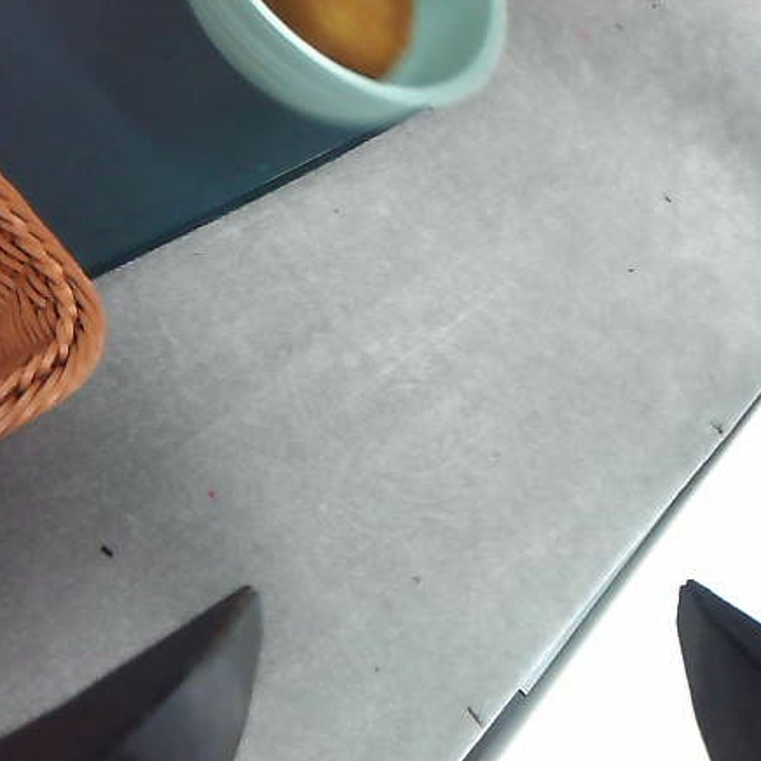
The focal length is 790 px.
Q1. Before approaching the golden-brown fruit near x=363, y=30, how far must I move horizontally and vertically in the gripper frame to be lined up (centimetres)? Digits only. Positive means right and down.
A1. [-5.4, -11.1]

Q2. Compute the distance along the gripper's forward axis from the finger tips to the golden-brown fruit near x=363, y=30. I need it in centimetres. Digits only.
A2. 32.7

